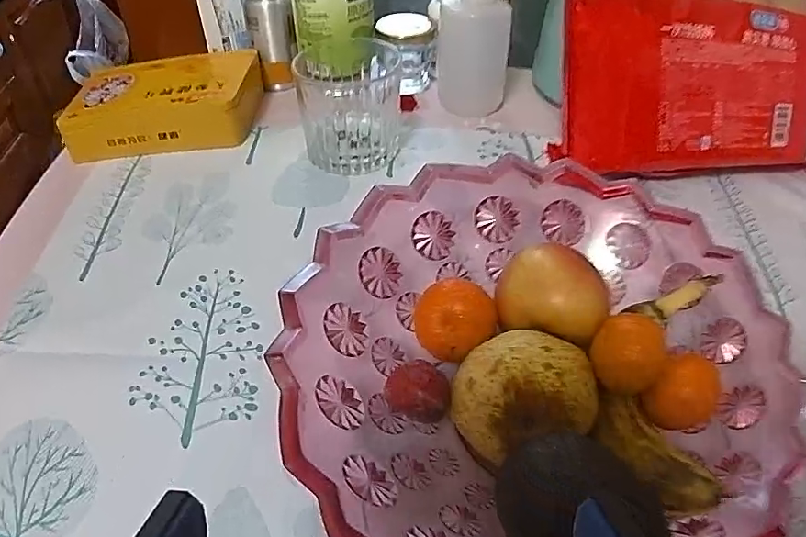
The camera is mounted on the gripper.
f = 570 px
Which would the camera see as farther away: the small orange at <455, 316> or the red package at <674, 80>? Return JSON.
=> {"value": "red package"}
Is the breadth of the wrinkled dark red fruit at <419, 390> smaller than 0.01 m? Return JSON.
=> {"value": false}
